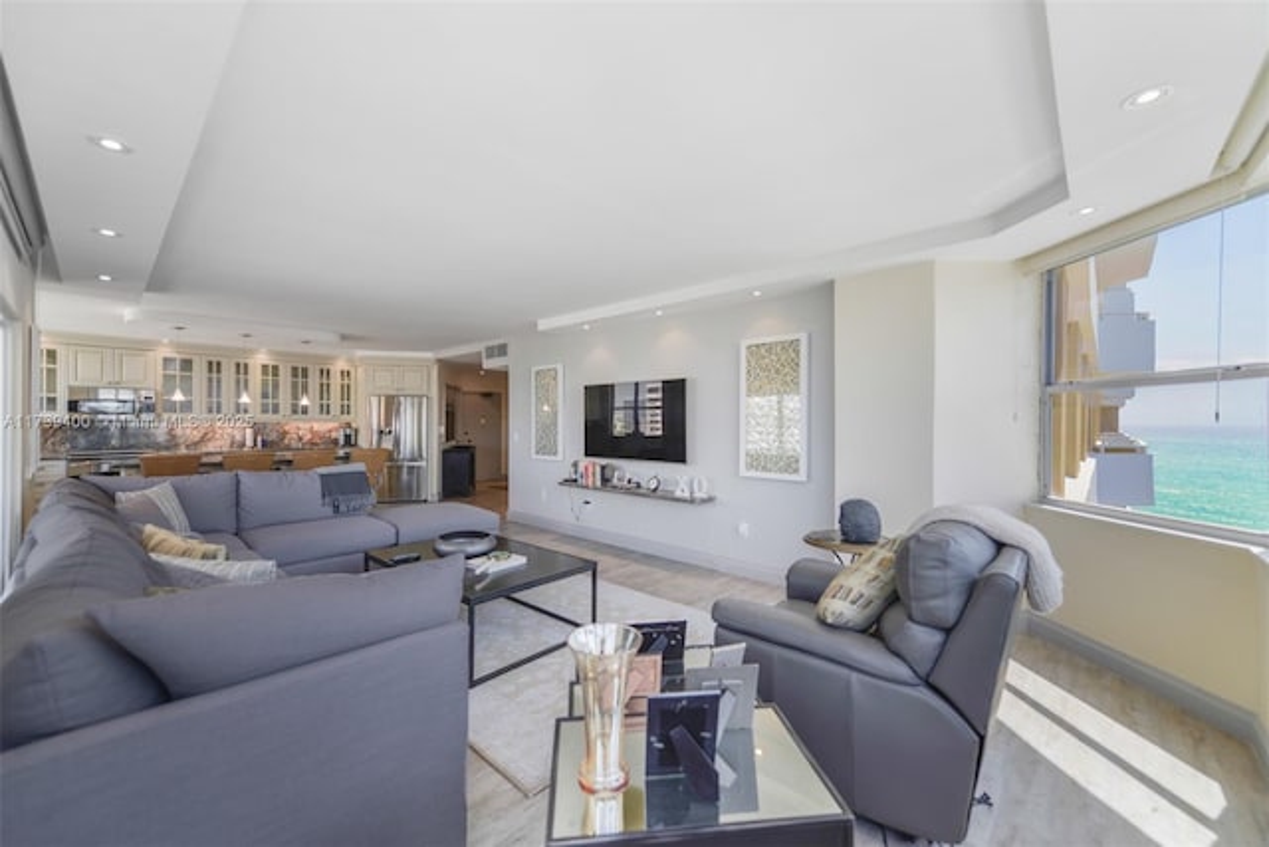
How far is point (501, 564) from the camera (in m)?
3.156
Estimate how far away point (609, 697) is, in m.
1.193
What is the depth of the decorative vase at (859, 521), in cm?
308.4
